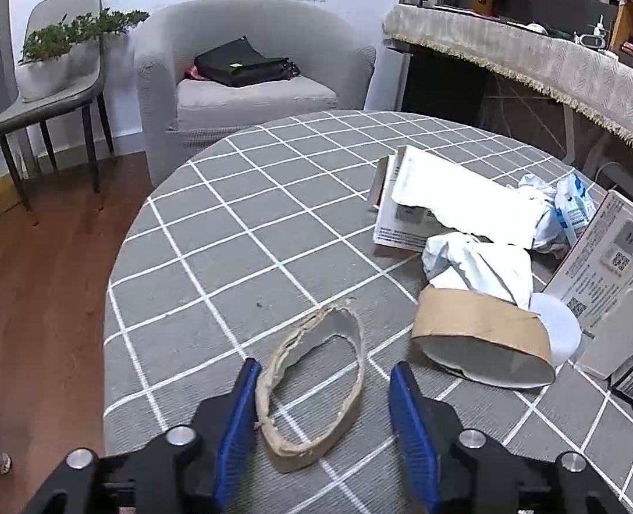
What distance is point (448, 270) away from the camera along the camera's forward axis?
0.135 meters

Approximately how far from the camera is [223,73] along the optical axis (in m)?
1.027

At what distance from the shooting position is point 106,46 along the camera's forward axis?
42.48 inches

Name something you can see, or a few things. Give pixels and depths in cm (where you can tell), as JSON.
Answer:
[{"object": "grey checked tablecloth", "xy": [224, 241], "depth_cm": 18.5}, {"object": "wider cardboard ring", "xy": [479, 329]}, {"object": "torn cardboard ring", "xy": [296, 454]}, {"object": "grey armchair", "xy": [246, 85], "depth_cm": 103.2}, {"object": "flat box", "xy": [444, 196], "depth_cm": 14.2}]

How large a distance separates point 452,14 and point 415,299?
136.7 cm

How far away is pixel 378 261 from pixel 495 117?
1690 mm

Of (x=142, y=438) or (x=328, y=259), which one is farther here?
(x=328, y=259)

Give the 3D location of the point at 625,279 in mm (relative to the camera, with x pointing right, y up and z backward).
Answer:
(142, -8, -119)

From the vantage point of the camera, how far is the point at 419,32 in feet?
4.104

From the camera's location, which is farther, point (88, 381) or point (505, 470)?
point (88, 381)

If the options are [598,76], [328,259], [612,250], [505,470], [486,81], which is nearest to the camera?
[505,470]

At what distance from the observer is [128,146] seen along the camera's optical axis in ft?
4.662

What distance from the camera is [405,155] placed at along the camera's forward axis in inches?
5.54

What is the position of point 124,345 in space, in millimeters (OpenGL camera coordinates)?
(-79, -35, -129)

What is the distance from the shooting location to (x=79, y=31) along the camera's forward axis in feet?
2.796

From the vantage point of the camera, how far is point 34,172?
4.234 ft

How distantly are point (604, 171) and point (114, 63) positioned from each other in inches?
74.43

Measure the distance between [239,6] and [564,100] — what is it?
1.195 metres
